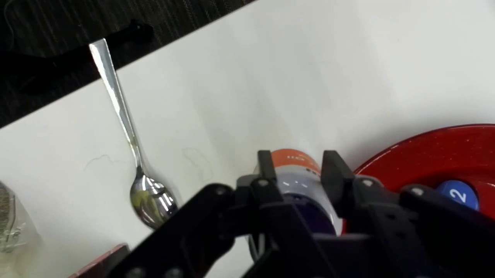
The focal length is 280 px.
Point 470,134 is 2.2 cm above the table.
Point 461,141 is 2.1 cm above the table.
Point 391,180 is 1.5 cm above the table.
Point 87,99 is 0.0 cm above the table.
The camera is 25.6 cm above the table.
